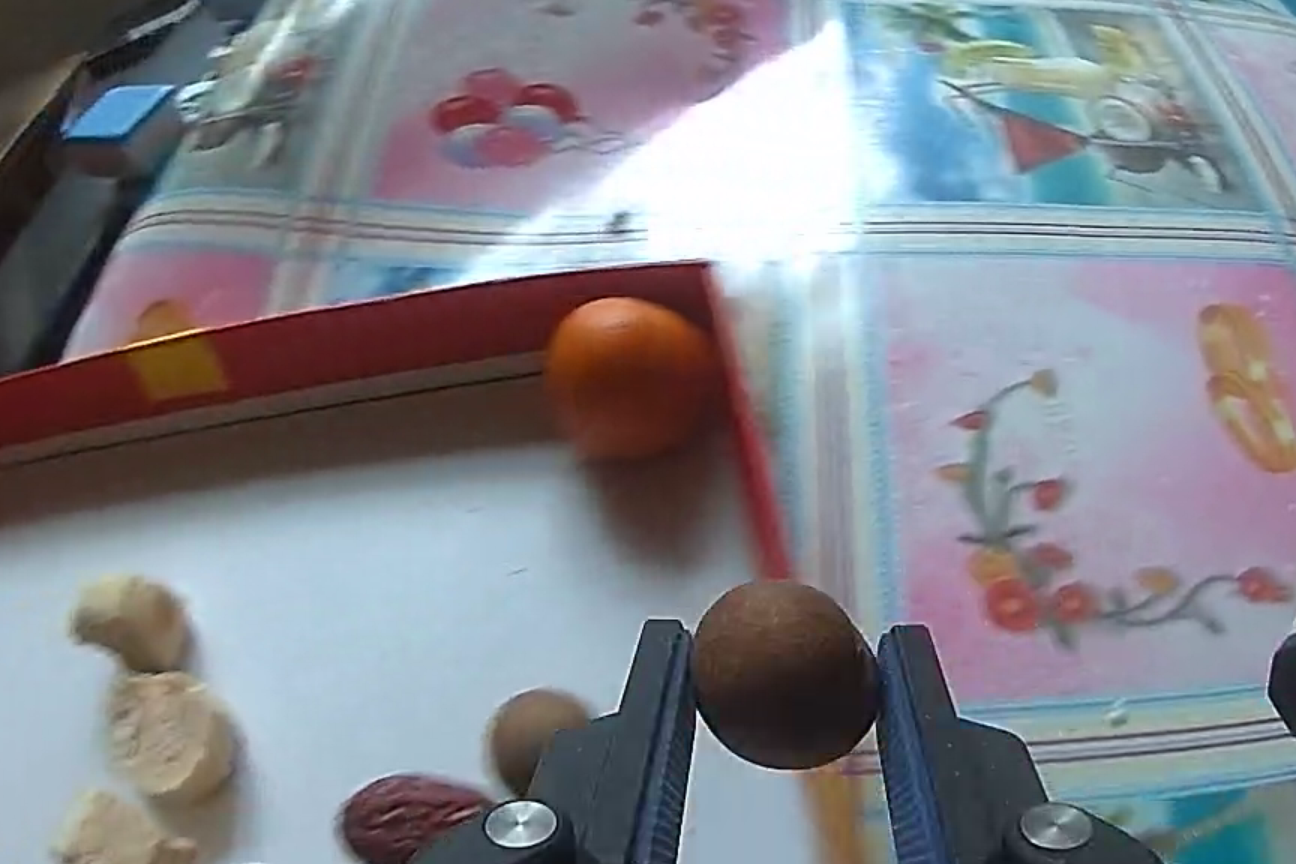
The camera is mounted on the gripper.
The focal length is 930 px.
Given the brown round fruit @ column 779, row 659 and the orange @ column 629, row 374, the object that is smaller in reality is the brown round fruit.
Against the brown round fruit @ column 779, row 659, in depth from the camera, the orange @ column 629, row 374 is farther.
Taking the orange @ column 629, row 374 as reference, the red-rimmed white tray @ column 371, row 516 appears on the left side in the photo.
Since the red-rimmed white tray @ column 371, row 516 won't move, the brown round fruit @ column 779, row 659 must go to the left in the image to meet it.
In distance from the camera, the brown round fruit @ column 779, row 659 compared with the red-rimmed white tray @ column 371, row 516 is closer.
